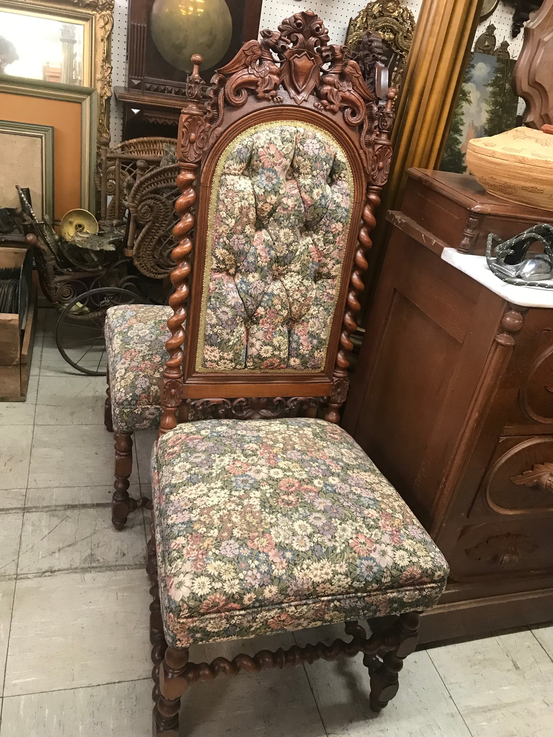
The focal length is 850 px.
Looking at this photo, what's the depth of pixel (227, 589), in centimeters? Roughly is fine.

133 cm

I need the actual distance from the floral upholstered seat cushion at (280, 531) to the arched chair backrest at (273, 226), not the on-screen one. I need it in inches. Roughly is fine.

22 in

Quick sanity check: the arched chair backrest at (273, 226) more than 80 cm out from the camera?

yes

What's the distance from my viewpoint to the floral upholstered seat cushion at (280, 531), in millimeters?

1408 mm

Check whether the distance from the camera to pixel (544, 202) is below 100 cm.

no

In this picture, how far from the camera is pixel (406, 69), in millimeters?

1744 mm

